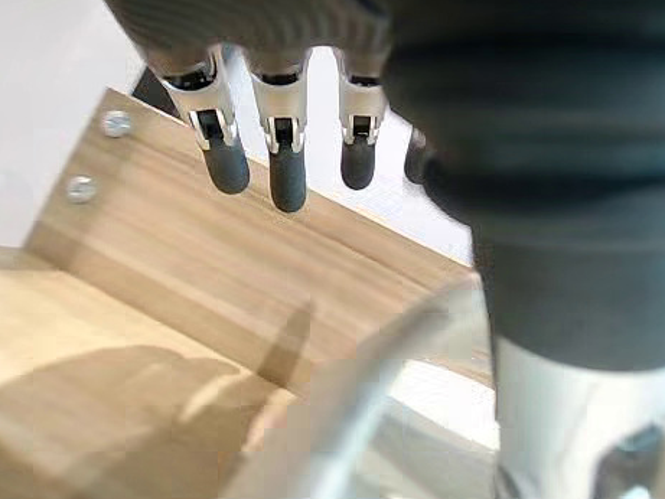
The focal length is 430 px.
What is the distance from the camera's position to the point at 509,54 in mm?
45

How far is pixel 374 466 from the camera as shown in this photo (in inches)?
4.47

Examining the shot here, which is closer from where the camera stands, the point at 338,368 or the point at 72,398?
the point at 72,398

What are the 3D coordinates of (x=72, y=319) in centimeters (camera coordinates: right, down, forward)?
(-6.0, 1.6, 10.0)

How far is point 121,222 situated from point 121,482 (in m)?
0.071

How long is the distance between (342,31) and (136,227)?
78 millimetres

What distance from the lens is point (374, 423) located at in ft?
0.356

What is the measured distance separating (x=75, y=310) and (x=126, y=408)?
1.38 inches

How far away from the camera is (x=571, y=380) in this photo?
6.0cm

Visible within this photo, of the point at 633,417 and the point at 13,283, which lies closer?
the point at 633,417

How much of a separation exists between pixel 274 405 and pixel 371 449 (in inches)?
1.08

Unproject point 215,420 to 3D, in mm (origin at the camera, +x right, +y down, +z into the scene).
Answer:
(-25, 37, 94)

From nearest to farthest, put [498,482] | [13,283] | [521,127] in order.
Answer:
[521,127]
[498,482]
[13,283]

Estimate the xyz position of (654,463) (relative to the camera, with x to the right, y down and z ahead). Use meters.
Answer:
(0.051, 0.034, 0.070)

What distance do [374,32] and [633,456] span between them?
75 mm

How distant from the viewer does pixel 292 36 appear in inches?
2.78

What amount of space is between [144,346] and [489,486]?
0.304ft

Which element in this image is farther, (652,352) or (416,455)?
(416,455)

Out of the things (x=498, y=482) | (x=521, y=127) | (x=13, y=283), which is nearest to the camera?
(x=521, y=127)

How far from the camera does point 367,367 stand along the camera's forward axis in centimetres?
10.6

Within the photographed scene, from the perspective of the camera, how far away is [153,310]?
11.3 cm

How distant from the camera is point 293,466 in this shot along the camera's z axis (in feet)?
0.283

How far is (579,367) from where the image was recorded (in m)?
0.058
